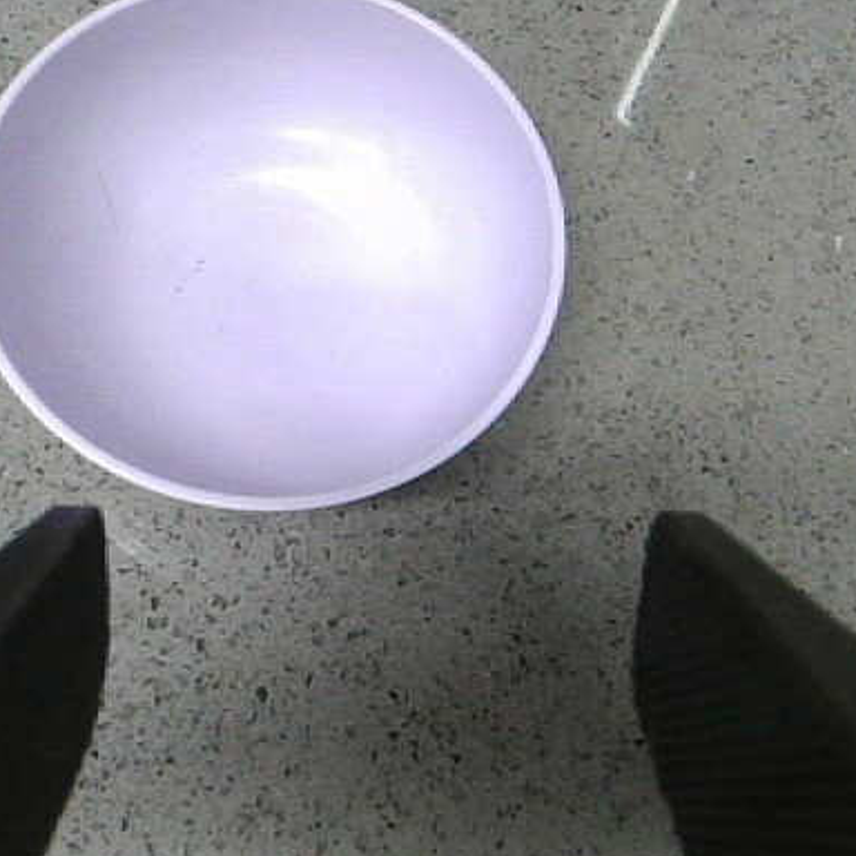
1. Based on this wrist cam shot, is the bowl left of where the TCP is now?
yes
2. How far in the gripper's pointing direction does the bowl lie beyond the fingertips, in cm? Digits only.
18.7
